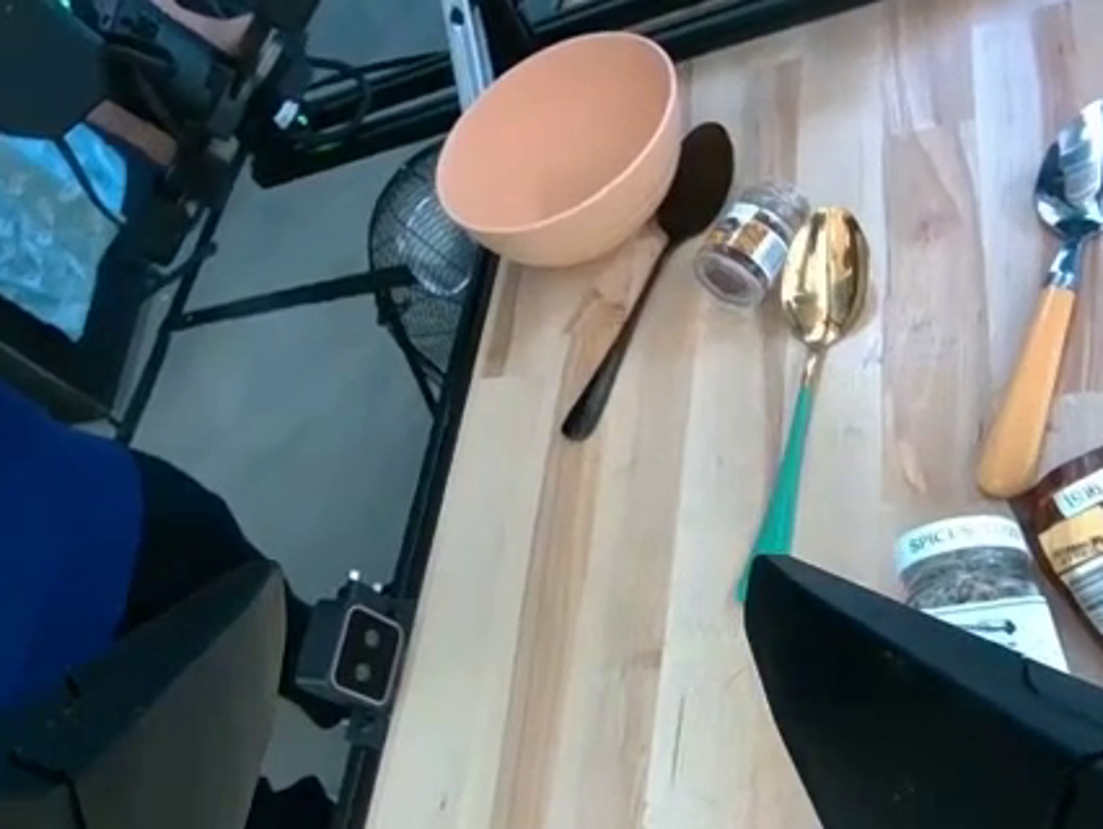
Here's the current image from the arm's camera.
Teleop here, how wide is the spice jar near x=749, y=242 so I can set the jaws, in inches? approx. 1.5in
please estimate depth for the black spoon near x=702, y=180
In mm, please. approx. 484mm
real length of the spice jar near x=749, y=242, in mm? approx. 62mm
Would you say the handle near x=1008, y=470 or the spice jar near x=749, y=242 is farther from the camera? the spice jar
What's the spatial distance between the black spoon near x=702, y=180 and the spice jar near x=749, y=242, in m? approx. 0.086m
